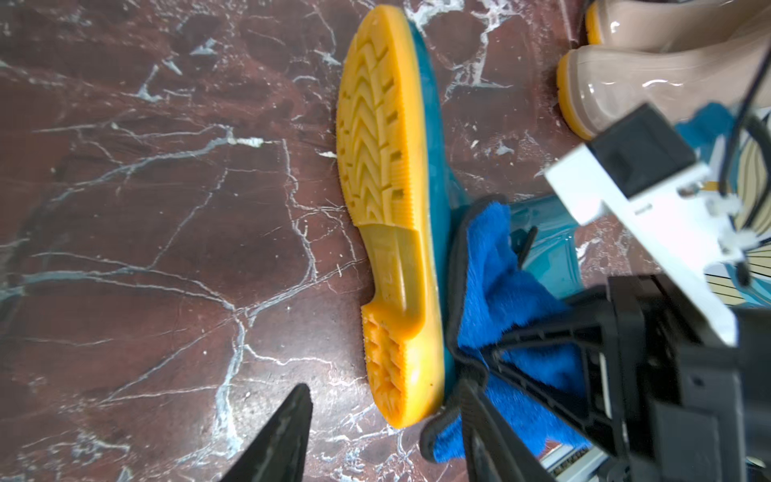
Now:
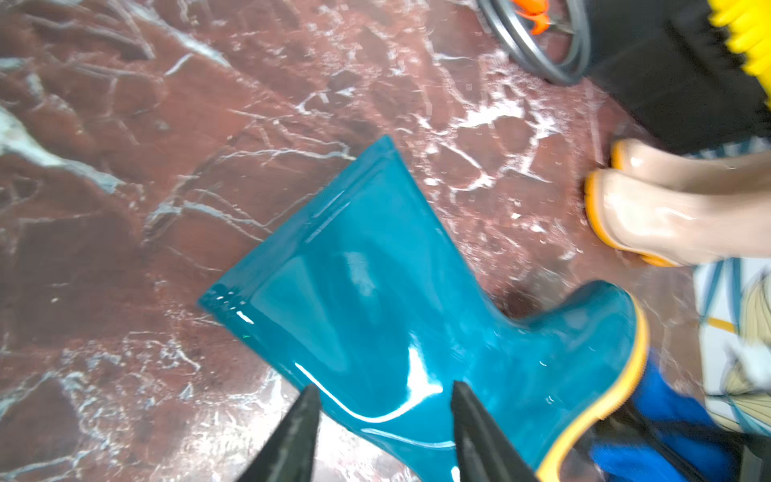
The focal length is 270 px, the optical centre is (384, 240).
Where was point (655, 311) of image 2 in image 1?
hidden
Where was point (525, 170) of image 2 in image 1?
[478, 80]
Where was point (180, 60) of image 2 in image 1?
out of view
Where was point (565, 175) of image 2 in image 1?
[530, 71]
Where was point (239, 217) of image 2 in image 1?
[112, 270]
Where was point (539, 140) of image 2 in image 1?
[489, 34]
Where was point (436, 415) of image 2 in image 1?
hidden
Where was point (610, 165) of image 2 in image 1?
[584, 41]
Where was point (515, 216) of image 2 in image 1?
[474, 144]
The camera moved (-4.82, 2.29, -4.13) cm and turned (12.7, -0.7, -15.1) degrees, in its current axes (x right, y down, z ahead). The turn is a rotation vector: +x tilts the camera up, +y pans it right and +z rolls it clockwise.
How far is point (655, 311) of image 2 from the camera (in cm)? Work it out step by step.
Same point in image 1: hidden, so can't triangulate
Depth by eye ≈ 43.0 cm
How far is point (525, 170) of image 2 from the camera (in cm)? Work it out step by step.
Same point in image 1: (478, 80)
Lens distortion: small, but non-square pixels can throw off triangulation
Depth by eye ≈ 32.7 cm
